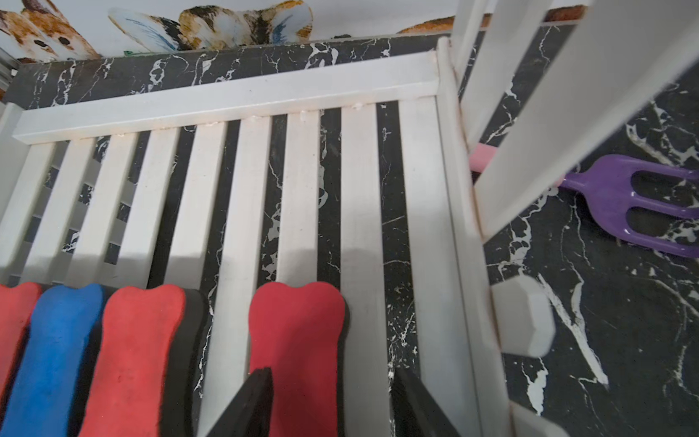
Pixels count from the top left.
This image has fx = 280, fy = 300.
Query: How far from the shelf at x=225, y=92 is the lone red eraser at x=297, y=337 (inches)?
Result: I get 5.5 inches.
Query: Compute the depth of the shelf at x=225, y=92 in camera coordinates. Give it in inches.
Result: About 6.6 inches from the camera.
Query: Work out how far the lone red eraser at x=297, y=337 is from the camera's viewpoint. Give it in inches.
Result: I'd estimate 4.3 inches.
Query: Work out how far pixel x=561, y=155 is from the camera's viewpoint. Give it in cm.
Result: Maybe 6.9 centimetres.
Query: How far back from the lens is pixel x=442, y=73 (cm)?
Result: Maybe 14.6 centimetres.
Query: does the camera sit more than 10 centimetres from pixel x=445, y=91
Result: Yes.
